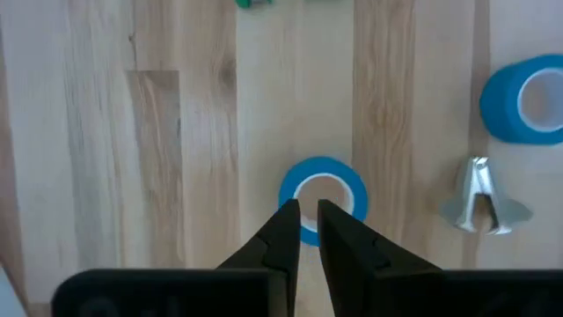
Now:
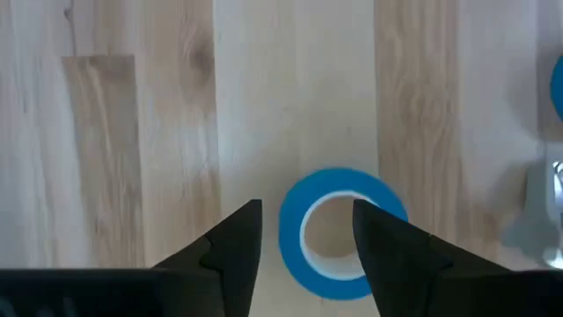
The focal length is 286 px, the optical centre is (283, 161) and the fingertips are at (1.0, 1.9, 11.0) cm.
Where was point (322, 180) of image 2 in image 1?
[310, 165]
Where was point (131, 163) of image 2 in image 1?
[175, 149]
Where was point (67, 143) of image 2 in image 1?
[129, 134]
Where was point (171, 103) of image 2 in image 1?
[204, 106]
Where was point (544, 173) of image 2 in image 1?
[467, 166]
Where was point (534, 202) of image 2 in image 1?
[459, 186]
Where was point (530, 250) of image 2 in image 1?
[451, 218]
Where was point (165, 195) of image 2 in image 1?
[199, 172]
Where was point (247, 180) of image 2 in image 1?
[258, 163]
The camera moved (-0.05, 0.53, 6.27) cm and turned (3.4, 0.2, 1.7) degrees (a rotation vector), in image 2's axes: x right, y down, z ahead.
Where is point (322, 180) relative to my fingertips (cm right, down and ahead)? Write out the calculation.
Match in image 1: (310, 165)
Lens distortion: small
Without the rotation = (310, 165) rotated by (-3.4, -0.2, -1.7) degrees = (309, 181)
Shift in x = 309 - 322 = -13 px
Pixels from centre = 309 - 283 = 26 px
Depth = (focal length × move right - pixels from centre × move ahead) / shift = (286 × (-0.05) - 26 × 6.27) / (-13) = (-14.3 - 163.02) / (-13) = -177.32 / (-13) = 13.6 cm
Right of the camera = (x - centre x) × depth / focal length = (322 - 283) × 13.6 / 286 = 1.9 cm
Down from the camera = (y - centre y) × depth / focal length = (180 - 161) × 13.6 / 286 = 0.9 cm
Offset = (right, down, depth) - fingertips = (1.9, 0.9, 13.6) - (1.0, 1.9, 11.0) = (0.9, -1.0, 2.6) cm
Is that point where the fingertips would close? no
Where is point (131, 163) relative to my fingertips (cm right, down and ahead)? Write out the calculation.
Match in image 1: (175, 149)
Lens distortion: small
Without the rotation = (175, 149) rotated by (-3.4, -0.2, -1.7) degrees = (174, 169)
Shift in x = 174 - 131 = 43 px
Pixels from centre = 174 - 283 = -109 px
Depth = (focal length × move right - pixels from centre × move ahead) / shift = (286 × (-0.05) - (-109) × 6.27) / 43 = (-14.3 - (-683.43)) / 43 = 669.13 / 43 = 15.6 cm
Right of the camera = (x - centre x) × depth / focal length = (131 - 283) × 15.6 / 286 = -8.3 cm
Down from the camera = (y - centre y) × depth / focal length = (163 - 161) × 15.6 / 286 = 0.1 cm
Offset = (right, down, depth) - fingertips = (-8.3, 0.1, 15.6) - (1.0, 1.9, 11.0) = (-9.3, -1.8, 4.6) cm
Is that point where the fingertips would close? no
